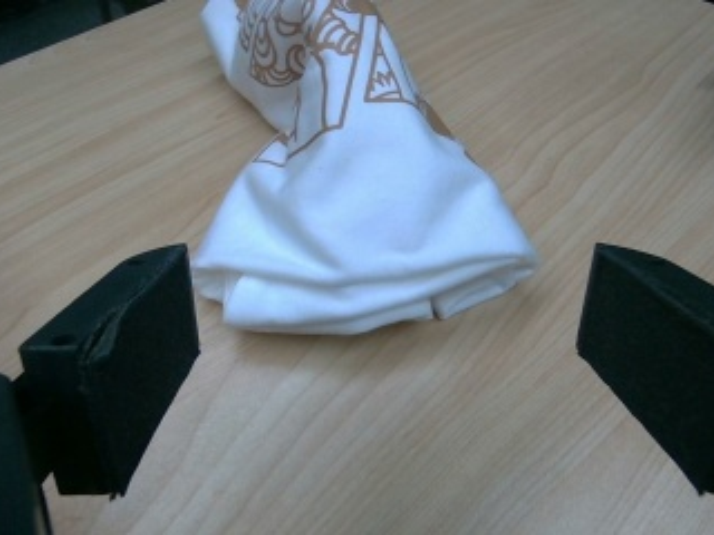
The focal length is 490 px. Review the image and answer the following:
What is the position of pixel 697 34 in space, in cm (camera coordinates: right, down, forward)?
(25.9, -17.8, 36.9)

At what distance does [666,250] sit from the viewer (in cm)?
24.5

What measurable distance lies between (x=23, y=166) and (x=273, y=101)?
0.17m

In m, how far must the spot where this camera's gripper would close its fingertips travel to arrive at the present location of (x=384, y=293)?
0.09

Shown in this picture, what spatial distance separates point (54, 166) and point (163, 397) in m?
0.28

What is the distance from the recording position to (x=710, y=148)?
0.29 meters

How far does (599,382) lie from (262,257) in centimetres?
15.2

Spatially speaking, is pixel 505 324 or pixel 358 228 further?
pixel 505 324

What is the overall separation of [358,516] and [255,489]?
0.130ft

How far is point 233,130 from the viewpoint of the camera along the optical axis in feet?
1.03

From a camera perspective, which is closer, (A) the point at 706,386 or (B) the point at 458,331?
(A) the point at 706,386

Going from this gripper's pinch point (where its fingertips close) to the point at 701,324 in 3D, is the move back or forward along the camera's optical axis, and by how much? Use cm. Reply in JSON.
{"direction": "back", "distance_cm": 4.4}

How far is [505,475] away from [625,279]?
12.4cm

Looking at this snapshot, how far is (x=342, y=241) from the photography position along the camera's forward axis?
200 millimetres

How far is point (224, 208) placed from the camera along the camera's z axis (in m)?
0.23

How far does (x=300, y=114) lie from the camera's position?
0.22m

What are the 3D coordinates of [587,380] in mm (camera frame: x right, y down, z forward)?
(97, 47, 204)

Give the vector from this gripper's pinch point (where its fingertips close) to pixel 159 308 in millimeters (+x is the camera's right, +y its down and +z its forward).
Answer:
(-42, 0, -30)

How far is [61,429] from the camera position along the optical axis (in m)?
0.07

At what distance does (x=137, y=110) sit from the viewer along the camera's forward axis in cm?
33.3

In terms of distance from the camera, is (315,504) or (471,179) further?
(471,179)

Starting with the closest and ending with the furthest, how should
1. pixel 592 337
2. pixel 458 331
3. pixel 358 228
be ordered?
pixel 592 337 < pixel 358 228 < pixel 458 331

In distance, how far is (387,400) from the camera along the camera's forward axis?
0.20 metres

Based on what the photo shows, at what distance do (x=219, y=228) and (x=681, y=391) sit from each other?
0.625 ft

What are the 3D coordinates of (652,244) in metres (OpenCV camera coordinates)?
(0.151, -0.012, 0.248)

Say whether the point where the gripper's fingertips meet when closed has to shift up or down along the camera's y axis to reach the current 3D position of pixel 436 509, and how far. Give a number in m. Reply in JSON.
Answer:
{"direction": "down", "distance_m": 0.081}

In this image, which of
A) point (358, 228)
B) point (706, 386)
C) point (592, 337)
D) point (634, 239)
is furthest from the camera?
point (634, 239)
